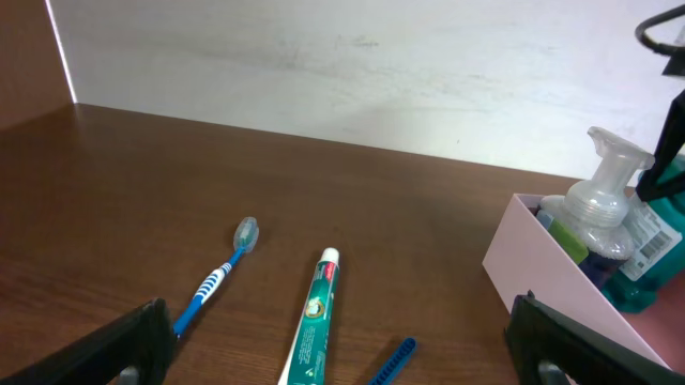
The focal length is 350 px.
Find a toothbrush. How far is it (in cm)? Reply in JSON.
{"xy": [246, 235], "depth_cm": 34.8}
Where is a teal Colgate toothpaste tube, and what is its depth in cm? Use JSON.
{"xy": [305, 364], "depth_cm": 24.4}
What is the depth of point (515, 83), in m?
0.547
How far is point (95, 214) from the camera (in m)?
0.375
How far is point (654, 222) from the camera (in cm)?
26.0
